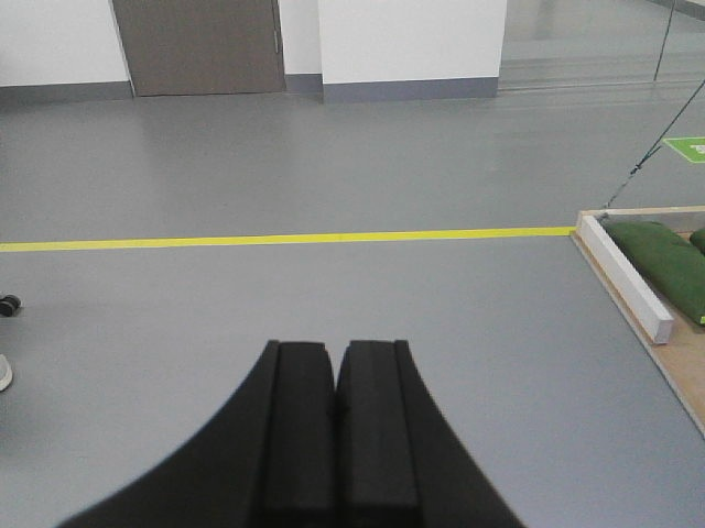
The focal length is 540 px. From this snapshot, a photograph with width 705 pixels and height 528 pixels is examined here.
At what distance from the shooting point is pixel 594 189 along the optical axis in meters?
2.03

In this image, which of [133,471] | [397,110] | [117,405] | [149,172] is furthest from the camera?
[397,110]

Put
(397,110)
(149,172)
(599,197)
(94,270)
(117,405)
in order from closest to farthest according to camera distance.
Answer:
(117,405), (94,270), (599,197), (149,172), (397,110)

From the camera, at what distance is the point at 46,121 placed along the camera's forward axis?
9.882 feet

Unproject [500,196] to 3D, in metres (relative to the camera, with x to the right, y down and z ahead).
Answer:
(0.603, -0.159, 2.022)

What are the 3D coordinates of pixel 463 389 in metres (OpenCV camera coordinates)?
(0.286, 0.346, 1.248)

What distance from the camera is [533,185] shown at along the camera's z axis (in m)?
2.08

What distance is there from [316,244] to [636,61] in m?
2.33

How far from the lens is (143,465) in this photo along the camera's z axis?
1.11m

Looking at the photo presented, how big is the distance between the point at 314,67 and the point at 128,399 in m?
2.37

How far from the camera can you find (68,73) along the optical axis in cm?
320.7

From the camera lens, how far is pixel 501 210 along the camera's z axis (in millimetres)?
1926

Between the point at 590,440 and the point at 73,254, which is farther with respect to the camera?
the point at 73,254

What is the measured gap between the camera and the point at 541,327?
141.0 centimetres

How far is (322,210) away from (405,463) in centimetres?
191.3

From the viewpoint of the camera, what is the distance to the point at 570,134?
8.100 feet

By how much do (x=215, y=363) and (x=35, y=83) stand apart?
8.858ft

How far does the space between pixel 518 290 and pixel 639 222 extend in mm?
468

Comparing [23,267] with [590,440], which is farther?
[23,267]

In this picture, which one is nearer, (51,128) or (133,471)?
(133,471)

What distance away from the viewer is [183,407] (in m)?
1.24

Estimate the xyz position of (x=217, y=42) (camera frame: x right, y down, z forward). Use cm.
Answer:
(-68.7, -112.4, 311.8)

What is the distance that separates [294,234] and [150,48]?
6.267 feet
